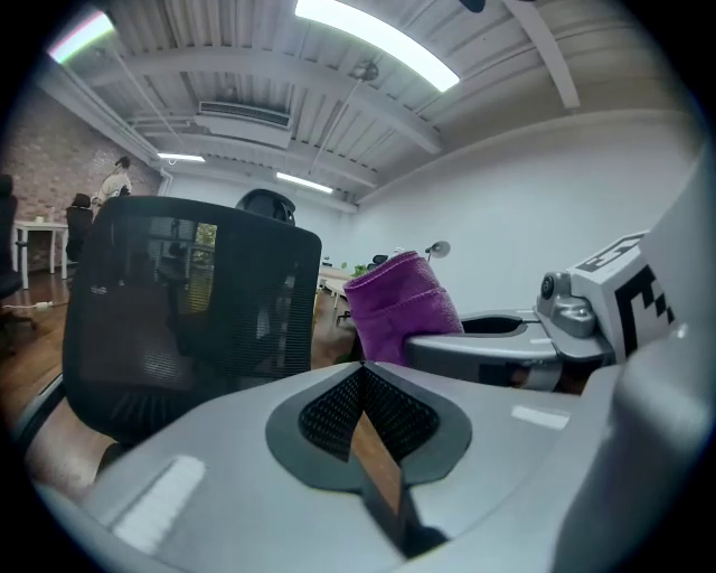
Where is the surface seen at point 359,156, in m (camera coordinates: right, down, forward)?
(0.018, -2.374, 2.784)

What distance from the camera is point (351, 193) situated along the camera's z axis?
4546 mm

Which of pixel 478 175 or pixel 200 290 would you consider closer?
pixel 200 290

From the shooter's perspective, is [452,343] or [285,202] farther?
[285,202]

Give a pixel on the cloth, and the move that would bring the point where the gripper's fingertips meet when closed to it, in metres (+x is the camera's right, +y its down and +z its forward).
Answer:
[398, 309], offset (0.023, -0.032, 0.017)

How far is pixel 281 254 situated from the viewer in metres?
0.279

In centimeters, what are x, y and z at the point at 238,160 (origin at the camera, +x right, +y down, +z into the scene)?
(-297.8, -300.1, 314.5)

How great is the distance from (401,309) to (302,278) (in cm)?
20.7

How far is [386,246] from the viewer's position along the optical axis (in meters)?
2.881

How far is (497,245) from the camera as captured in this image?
1.288 m

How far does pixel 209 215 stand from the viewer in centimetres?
22.9

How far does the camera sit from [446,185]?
6.074ft

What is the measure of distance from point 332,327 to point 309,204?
3590 mm

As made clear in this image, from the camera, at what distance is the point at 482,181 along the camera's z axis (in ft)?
4.644

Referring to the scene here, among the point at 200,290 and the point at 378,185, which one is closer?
the point at 200,290

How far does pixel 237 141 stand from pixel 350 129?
6.506ft

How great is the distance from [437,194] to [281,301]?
239.5cm

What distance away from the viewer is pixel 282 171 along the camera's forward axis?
3.680 meters
